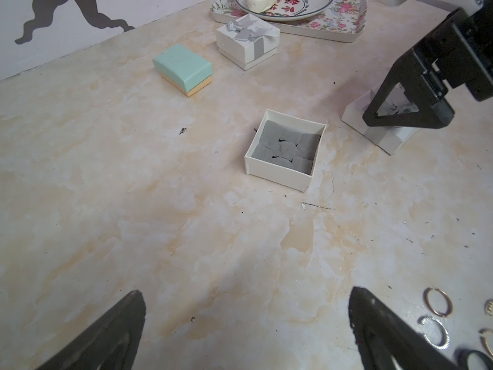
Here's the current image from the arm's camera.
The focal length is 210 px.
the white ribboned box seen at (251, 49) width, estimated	92 mm.
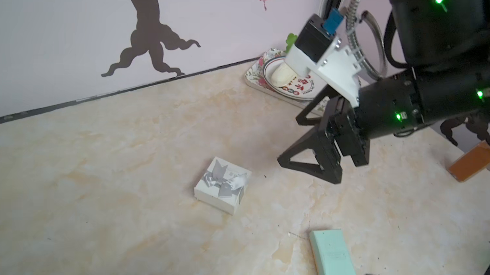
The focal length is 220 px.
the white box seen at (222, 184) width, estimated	75 mm.
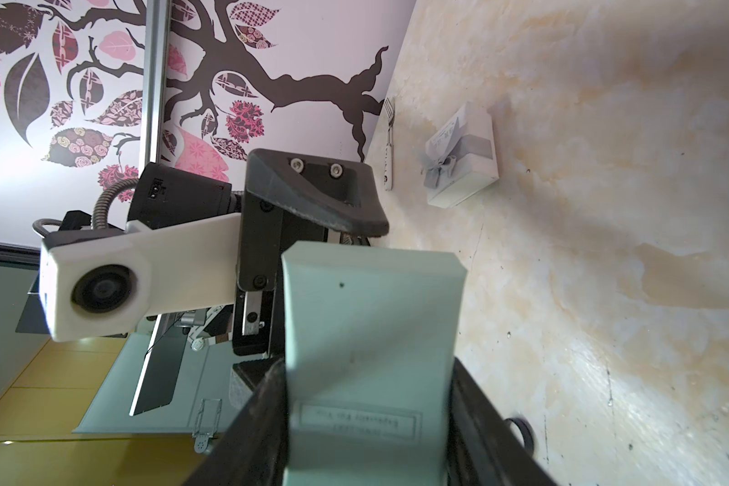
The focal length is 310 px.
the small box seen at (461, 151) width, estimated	66 mm.
